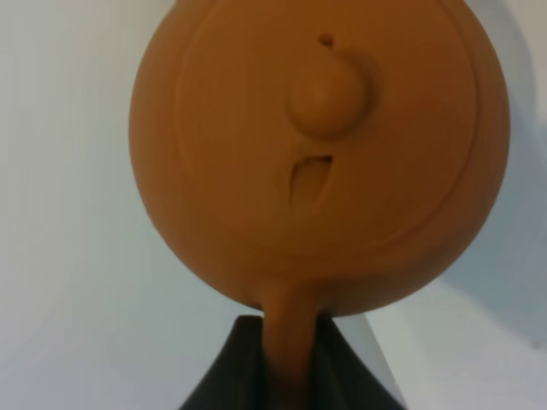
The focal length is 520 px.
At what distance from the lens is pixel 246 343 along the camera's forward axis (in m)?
0.103

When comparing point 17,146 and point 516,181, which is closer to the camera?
point 516,181

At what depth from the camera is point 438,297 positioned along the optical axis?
22.1cm

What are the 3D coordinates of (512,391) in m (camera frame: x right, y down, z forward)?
(0.090, 0.071, 0.202)

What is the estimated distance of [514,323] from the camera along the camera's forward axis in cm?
18.9

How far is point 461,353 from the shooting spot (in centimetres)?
22.1

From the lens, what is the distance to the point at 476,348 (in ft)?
0.694

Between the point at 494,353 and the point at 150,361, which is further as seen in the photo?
the point at 150,361

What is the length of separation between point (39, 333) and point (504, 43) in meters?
0.279

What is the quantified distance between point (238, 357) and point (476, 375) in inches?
6.11

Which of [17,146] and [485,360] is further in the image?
[17,146]

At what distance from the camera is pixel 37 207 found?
287mm

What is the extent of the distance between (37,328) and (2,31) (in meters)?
0.165

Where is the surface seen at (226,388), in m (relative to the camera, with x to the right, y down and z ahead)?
(-0.009, 0.030, 0.088)

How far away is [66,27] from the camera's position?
27.6cm

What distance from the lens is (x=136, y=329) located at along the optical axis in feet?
0.987

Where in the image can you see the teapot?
(320, 154)

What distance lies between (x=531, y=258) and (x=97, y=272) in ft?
0.732
